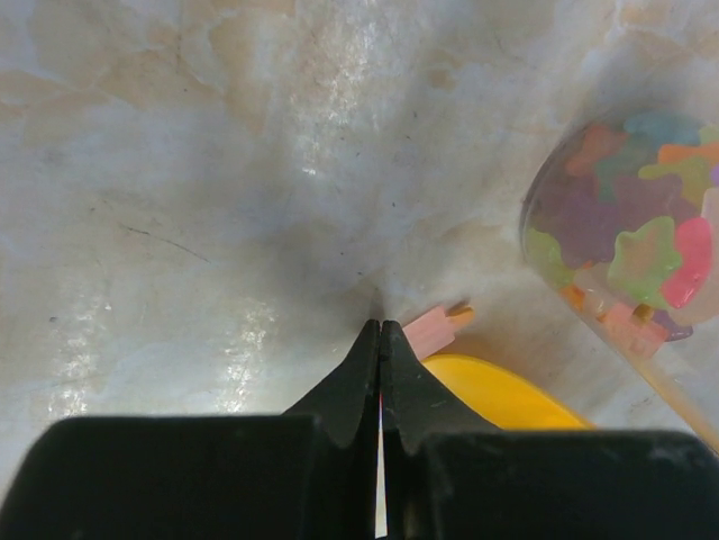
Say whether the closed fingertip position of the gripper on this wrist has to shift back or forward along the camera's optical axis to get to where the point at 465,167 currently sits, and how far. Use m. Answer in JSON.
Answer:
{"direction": "back", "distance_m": 0.022}

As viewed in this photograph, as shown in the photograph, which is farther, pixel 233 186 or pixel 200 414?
pixel 200 414

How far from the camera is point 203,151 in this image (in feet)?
0.331

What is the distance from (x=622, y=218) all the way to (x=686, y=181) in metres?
0.016

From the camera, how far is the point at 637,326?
0.112 metres

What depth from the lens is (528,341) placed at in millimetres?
188

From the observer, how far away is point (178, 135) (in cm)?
9.7

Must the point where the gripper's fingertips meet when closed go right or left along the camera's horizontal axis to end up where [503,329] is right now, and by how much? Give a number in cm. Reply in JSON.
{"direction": "right", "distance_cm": 4.6}

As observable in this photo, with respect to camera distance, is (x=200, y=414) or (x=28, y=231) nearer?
(x=28, y=231)

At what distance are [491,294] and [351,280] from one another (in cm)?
5.4

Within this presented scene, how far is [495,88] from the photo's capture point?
116 millimetres

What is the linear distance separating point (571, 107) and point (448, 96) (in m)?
0.039

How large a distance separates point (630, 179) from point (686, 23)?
0.156ft

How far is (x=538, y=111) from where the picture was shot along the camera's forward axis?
4.89 inches

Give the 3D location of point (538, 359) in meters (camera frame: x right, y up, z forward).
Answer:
(0.075, -0.037, 0.199)

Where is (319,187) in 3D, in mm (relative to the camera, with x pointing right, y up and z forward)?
(-9, 19, 115)

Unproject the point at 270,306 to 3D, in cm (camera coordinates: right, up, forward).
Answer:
(-2.4, -1.0, 13.1)

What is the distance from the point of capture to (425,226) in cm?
13.4

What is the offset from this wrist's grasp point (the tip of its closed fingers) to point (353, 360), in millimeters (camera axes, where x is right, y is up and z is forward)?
(-8, -1, -39)

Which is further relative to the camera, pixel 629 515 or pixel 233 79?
pixel 233 79

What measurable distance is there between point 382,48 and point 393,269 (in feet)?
0.197

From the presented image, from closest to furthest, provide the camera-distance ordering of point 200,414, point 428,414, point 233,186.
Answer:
point 428,414 → point 233,186 → point 200,414

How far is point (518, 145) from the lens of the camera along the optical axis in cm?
12.9

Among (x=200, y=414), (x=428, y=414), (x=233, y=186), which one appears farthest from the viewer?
(x=200, y=414)

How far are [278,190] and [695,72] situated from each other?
0.125 m

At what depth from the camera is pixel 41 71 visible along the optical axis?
0.084 metres

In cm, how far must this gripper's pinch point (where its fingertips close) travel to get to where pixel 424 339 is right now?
2.0
